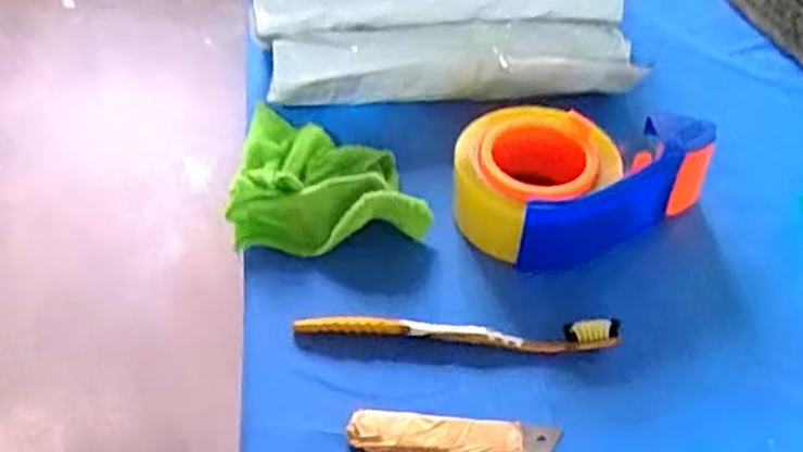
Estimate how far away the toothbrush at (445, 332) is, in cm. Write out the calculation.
Opposite edges: (295, 332), (619, 336)
Physical size across the line of sight ≈ 18.7 cm
Apparent size = √((619 - 295)² + (336 - 332)²) = 324 px
Focal length ≈ 810 px
Depth = focal length × physical size / apparent size = 810 × 18.7 / 324 = 46.8 cm
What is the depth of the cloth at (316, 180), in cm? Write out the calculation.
Opposite edges: (225, 214), (432, 214)
Physical size across the line of sight ≈ 13.8 cm
Apparent size = 432 - 225 = 207 px
Depth = focal length × physical size / apparent size = 810 × 13.8 / 207 = 54.0 cm
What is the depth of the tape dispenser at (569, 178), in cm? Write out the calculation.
Opposite edges: (453, 181), (698, 197)
Physical size across the line of sight ≈ 16.0 cm
Apparent size = √((698 - 453)² + (197 - 181)²) = 246 px
Depth = focal length × physical size / apparent size = 810 × 16.0 / 246 = 52.7 cm
